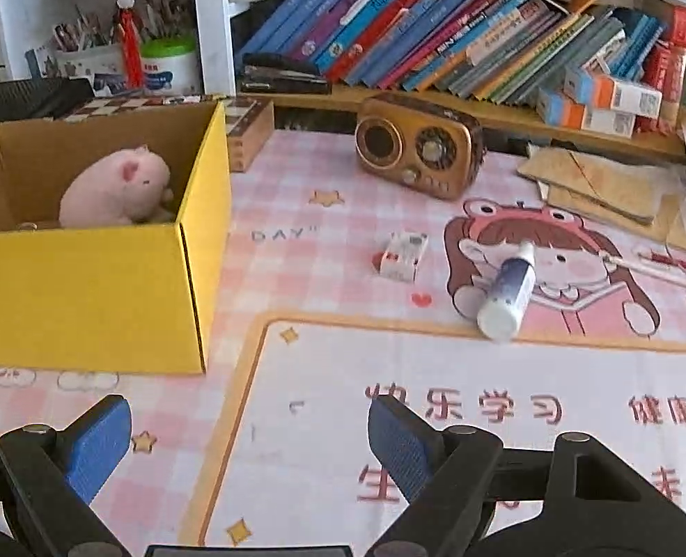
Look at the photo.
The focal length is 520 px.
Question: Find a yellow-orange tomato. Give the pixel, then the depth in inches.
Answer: This image doesn't seem to have a yellow-orange tomato in it.

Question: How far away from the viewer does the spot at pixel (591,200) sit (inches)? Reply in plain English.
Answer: Estimated at 22.2 inches.

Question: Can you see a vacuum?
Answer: no

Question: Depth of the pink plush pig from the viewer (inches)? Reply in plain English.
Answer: Close to 15.2 inches.

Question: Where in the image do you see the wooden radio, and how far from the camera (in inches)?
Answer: (420,145), 20.7 inches

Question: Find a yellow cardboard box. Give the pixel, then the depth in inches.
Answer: (51,292), 10.9 inches

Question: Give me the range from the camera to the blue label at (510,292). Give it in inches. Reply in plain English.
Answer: I'd estimate 14.8 inches.

